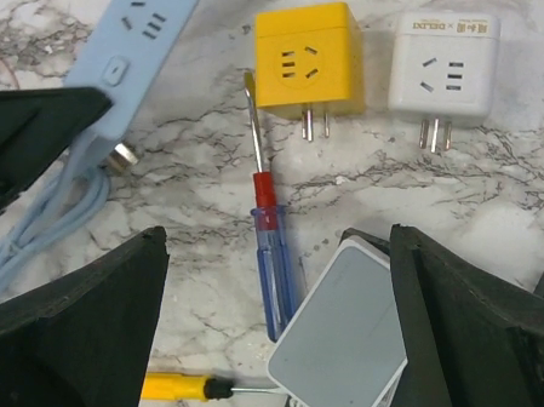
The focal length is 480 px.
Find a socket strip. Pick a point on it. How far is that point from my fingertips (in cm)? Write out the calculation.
Where the fingertips would meet: at (280, 237), depth: about 14.9 cm
Socket strip: at (124, 53), depth: about 28.6 cm
Forward = object depth - fingertip depth = 28.6 - 14.9 = 13.7 cm
Right of the fingertips: about -10.0 cm
Down from the fingertips: about -9.3 cm
Total distance = sqrt(forward^2 + right^2 + down^2) = sqrt(13.7^2 + (-10.0)^2 + (-9.3)^2) = 19.3 cm
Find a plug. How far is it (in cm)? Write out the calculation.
Location: (445, 56)
Edge pixels: (392, 75), (493, 86)
Size in the image = sqrt((493 - 392)^2 + (86 - 75)^2) = 102 px
Real size: about 5.5 cm
Distance from the camera = focal length * real size / size in the image = 480 * 5.5 / 102 = 25.9 cm
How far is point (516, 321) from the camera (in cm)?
7.3
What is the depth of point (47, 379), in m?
0.08
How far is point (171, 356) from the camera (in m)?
0.37
